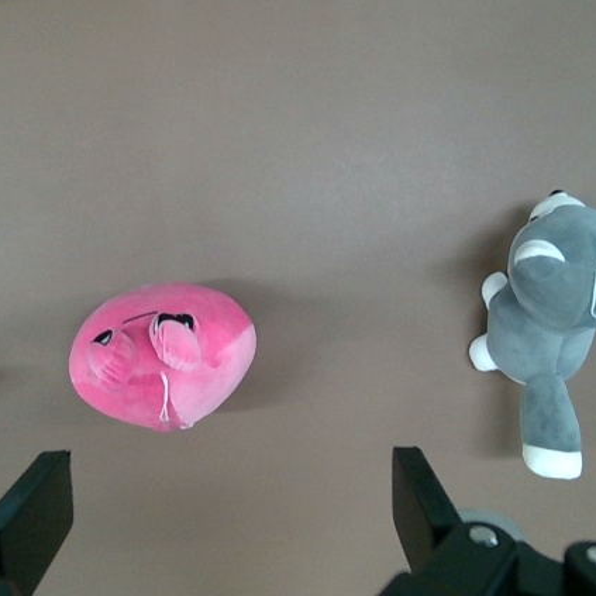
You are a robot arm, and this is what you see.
Is the pink toy seen at [166, 350]'s width under 8 centimeters? Write 1 for yes and 0 for no.
0
distance from camera to the pink toy seen at [166, 350]? Reply in plain English.
The depth at the pink toy seen at [166, 350] is 44.9 centimeters.
